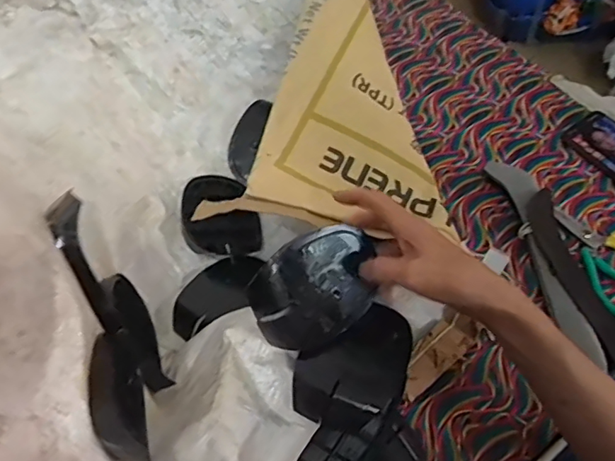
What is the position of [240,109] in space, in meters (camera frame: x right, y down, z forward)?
(-0.087, -0.158, 0.689)

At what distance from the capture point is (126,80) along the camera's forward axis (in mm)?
653

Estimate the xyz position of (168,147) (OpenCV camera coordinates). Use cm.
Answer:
(-17.1, -10.2, 65.6)

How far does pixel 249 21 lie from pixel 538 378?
55.7 centimetres

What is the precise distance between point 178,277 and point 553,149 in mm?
524

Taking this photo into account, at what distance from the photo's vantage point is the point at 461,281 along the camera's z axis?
0.41m

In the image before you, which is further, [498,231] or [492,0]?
[492,0]

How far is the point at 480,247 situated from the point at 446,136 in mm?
187

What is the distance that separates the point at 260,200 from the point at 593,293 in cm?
39.3

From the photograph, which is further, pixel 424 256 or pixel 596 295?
pixel 596 295

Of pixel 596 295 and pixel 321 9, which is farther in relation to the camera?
pixel 321 9

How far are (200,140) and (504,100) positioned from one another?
447 millimetres

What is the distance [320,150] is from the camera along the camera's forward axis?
0.64 meters

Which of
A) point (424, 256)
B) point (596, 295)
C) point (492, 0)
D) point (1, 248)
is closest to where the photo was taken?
point (1, 248)

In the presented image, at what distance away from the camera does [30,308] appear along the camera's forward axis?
305 millimetres

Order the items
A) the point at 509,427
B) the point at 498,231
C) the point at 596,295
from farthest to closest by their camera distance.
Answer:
1. the point at 498,231
2. the point at 596,295
3. the point at 509,427

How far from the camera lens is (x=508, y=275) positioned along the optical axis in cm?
61.0

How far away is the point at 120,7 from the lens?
0.66m

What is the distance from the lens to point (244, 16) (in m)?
0.71

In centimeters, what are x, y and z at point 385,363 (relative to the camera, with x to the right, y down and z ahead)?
(6.9, 11.8, 46.5)

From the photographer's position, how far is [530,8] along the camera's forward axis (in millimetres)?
1887

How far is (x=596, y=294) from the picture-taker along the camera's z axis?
0.59 meters

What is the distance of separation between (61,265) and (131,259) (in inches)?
8.68
